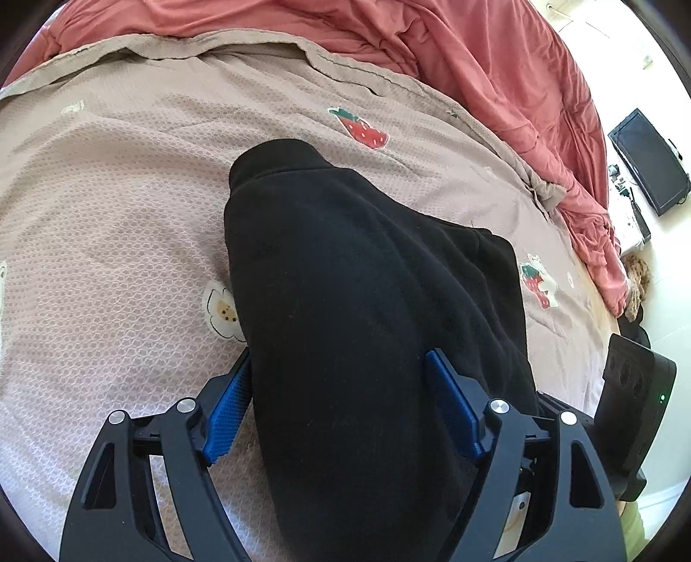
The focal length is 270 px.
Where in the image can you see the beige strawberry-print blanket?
(107, 216)

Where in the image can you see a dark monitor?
(648, 160)

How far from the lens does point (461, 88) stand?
1.122 feet

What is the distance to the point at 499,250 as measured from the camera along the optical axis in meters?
0.18

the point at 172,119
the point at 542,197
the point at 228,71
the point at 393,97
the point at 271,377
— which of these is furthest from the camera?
the point at 542,197

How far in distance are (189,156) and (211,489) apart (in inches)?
7.18

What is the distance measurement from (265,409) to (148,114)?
9.16 inches

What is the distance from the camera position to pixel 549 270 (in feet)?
1.07

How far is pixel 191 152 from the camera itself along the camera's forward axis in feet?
0.47

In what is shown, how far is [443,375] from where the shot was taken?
9.5cm

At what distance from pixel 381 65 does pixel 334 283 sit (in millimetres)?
457

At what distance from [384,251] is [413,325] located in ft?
0.12

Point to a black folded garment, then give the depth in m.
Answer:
(366, 303), 0.105 m

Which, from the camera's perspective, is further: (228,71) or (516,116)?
(516,116)

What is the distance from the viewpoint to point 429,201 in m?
0.24

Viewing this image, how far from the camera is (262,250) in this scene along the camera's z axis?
0.352ft

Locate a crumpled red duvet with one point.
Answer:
(432, 52)

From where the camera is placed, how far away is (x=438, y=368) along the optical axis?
0.10m

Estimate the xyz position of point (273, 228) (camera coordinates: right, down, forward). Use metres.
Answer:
(-0.030, -0.024, 0.109)

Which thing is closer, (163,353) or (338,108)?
(163,353)

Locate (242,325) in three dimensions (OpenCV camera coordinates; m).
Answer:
(-0.043, 0.017, 0.107)
